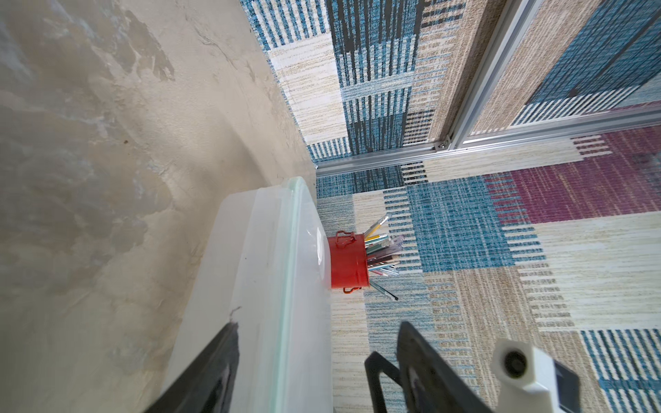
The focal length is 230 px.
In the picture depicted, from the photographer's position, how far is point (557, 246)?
1.656 ft

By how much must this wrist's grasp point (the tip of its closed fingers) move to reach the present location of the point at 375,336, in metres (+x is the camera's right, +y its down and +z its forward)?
(0.125, 0.238, 0.428)

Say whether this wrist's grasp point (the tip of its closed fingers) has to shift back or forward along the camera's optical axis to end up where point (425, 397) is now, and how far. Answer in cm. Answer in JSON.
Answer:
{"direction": "back", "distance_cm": 2.1}

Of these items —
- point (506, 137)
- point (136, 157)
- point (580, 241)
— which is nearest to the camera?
point (136, 157)

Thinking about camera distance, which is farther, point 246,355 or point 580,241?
point 580,241

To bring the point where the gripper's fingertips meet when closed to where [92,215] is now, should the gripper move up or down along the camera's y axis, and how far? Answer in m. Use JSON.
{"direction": "up", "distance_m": 0.044}

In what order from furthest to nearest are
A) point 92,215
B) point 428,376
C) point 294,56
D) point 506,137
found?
point 506,137, point 294,56, point 92,215, point 428,376

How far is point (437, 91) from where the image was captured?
1.567 ft

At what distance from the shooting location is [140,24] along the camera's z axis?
0.140 metres

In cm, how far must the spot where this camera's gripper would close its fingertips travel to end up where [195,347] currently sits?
8.5

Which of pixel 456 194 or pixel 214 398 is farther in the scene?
pixel 456 194

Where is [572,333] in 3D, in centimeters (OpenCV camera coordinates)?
(49.4, 24.3, 45.1)

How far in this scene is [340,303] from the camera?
0.563m

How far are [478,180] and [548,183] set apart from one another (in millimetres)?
148

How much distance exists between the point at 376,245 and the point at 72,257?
34.4 centimetres

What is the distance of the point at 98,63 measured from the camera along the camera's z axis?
0.376ft

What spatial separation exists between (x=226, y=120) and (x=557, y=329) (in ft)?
2.239

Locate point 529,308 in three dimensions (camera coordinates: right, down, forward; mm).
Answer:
(435, 209, 478)

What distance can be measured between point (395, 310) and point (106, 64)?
0.587 metres

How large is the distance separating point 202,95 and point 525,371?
13.22 inches

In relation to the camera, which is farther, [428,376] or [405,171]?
[405,171]

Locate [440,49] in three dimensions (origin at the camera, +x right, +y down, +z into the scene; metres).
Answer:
(0.208, -0.244, 0.397)

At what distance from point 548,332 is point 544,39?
510 millimetres

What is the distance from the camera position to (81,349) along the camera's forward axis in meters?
0.095

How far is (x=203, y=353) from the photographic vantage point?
0.252ft

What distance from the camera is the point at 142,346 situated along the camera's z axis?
11.8cm

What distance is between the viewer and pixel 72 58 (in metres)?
0.104
